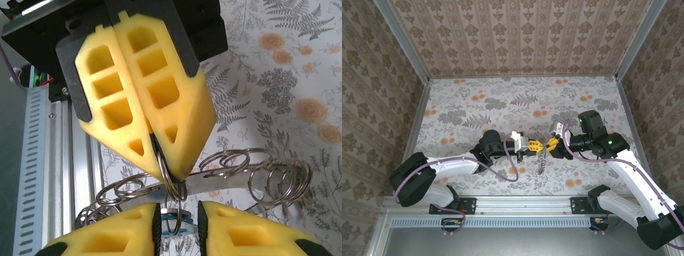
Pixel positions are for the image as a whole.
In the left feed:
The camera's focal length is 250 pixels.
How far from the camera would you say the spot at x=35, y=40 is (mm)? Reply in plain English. From the lens, the spot at x=35, y=40 is about 116mm away.
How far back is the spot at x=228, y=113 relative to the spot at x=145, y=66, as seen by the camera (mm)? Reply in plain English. The depth gap between the spot at x=145, y=66 and the farther spot at x=228, y=113 is 273mm.
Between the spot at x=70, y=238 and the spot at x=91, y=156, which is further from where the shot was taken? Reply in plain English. Between the spot at x=91, y=156 and the spot at x=70, y=238, the more distant from the lens is the spot at x=91, y=156.
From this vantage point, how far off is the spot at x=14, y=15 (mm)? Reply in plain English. The distance between the lens and the spot at x=14, y=15 is 355mm.
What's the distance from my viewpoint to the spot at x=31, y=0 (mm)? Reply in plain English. The camera's distance to the spot at x=31, y=0 comes out to 353mm.
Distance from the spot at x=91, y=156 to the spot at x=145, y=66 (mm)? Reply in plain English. A straight line from the spot at x=145, y=66 to the spot at x=91, y=156 would be 316mm long.
